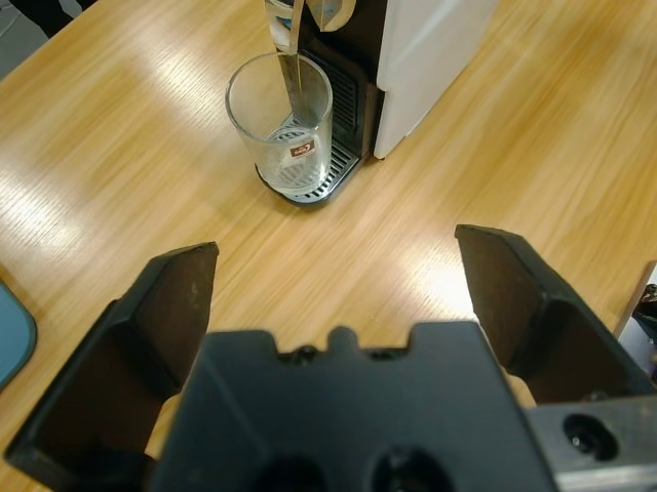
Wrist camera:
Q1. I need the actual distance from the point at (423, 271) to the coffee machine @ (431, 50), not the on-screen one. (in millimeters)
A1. The vector from the point at (423, 271) to the coffee machine @ (431, 50) has a length of 177 mm.

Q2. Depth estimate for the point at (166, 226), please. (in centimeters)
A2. The point at (166, 226) appears at a camera distance of 29.8 cm.

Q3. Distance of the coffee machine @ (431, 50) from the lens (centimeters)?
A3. The z-distance from the camera to the coffee machine @ (431, 50) is 22.1 cm.

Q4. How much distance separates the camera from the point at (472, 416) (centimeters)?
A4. The point at (472, 416) is at a depth of 4.4 cm.

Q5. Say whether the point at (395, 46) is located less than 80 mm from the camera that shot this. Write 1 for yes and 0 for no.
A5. 0

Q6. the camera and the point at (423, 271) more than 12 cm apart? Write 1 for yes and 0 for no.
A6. 1

